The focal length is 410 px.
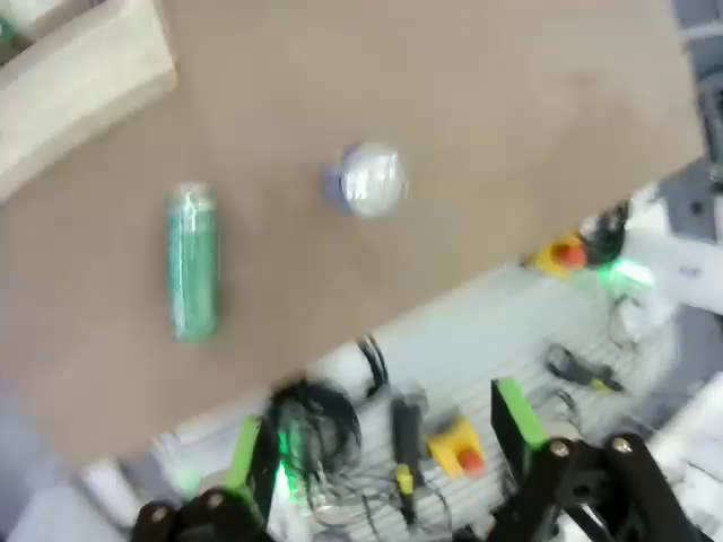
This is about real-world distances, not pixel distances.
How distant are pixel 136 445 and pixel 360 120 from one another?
0.492 meters

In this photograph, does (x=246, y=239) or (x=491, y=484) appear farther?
(x=491, y=484)

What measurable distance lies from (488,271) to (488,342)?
221mm

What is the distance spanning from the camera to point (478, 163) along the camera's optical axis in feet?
1.544

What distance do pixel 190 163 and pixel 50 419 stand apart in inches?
15.37

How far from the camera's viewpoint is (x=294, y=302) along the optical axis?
0.457 metres

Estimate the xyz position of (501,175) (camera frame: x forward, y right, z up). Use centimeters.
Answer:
(48.2, 16.6, 14.8)

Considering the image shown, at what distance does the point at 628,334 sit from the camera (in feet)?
2.435

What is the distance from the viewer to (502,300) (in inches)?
26.66

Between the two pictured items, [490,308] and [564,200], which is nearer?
[564,200]

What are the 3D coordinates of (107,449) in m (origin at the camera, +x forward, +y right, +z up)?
(0.438, -0.349, -0.210)

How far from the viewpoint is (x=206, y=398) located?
0.457m

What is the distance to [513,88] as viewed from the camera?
1.510 ft

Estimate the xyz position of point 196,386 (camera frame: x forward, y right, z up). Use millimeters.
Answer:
(452, -208, -114)

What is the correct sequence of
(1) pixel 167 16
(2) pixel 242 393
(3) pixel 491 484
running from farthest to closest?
(3) pixel 491 484 > (2) pixel 242 393 > (1) pixel 167 16

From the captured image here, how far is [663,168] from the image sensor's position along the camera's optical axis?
0.554 meters

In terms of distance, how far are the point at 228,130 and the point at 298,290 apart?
195mm

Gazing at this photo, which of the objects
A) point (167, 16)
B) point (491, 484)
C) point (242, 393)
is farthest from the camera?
point (491, 484)

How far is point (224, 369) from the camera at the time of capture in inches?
17.92

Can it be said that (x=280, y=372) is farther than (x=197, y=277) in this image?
Yes

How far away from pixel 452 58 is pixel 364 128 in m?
0.147

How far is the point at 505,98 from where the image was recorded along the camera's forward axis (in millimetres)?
460

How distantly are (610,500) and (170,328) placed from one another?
45.2 centimetres
